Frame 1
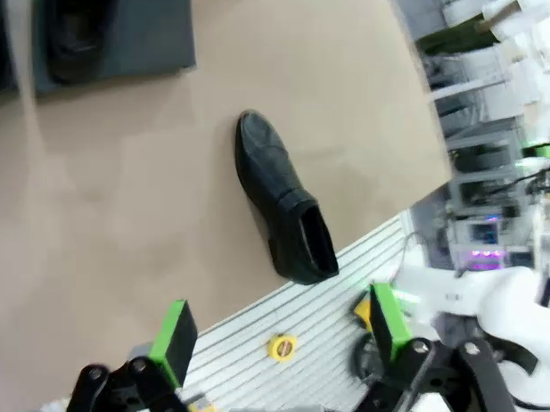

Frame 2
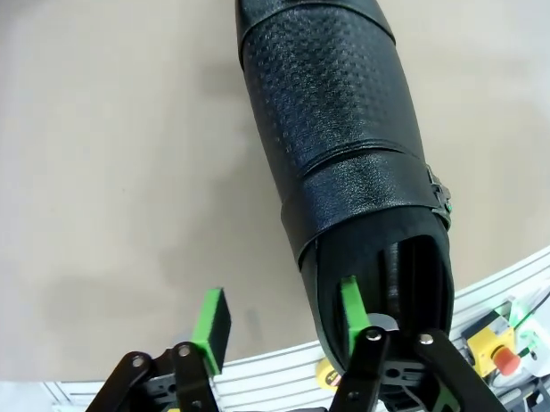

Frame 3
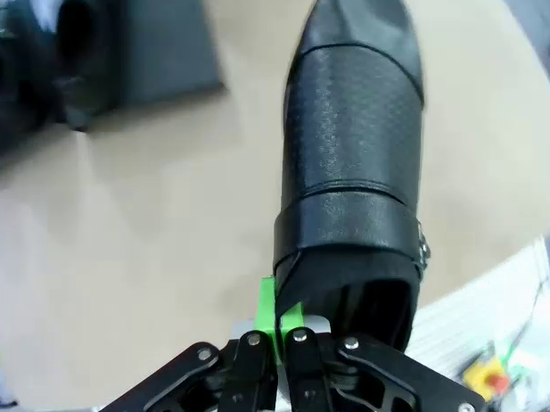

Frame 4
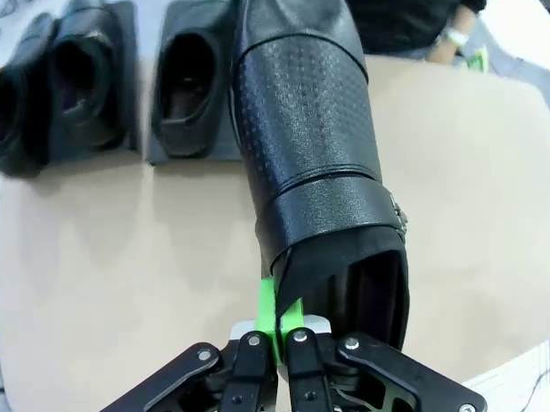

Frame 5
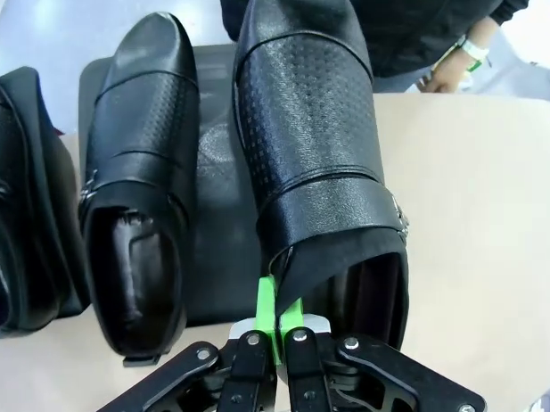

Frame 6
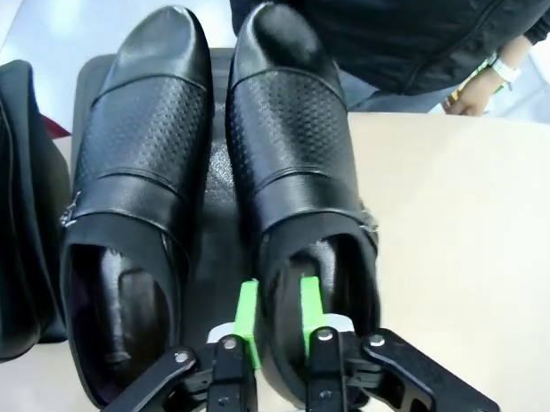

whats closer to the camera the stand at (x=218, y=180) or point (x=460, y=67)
the stand at (x=218, y=180)
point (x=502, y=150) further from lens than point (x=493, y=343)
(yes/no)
yes
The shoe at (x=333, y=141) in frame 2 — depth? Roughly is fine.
12 cm
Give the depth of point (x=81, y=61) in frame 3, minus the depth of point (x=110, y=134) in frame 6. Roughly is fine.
11 cm
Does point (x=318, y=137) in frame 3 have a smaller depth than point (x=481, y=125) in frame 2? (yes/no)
yes
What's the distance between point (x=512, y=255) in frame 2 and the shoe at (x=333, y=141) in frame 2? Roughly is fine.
24 cm
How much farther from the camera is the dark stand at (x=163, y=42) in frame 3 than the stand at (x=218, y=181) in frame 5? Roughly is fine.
8 cm
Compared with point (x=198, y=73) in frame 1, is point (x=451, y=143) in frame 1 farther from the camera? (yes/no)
yes
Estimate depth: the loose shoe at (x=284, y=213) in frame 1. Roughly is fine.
43 cm
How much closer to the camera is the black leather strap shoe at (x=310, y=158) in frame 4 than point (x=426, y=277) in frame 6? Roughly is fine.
22 cm
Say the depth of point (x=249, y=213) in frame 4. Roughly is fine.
44 cm
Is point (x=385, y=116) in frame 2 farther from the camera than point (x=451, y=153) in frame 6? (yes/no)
no
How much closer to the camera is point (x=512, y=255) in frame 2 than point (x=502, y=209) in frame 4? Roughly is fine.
25 cm
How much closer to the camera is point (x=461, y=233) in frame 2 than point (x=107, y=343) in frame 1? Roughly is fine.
14 cm
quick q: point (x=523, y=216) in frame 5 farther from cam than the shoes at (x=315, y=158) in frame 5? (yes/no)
yes
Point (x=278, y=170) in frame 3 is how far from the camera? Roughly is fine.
42 cm
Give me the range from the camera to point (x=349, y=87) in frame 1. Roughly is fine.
63 cm
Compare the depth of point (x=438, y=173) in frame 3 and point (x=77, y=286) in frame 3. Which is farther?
point (x=438, y=173) in frame 3
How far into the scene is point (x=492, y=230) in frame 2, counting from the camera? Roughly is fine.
23 cm
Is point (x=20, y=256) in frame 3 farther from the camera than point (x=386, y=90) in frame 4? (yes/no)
no
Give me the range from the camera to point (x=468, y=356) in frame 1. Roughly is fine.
8 cm
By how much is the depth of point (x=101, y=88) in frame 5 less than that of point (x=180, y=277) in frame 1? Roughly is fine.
20 cm
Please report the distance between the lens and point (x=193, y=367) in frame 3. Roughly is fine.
9 cm
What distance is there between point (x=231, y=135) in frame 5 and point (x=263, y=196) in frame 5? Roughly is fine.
15 cm
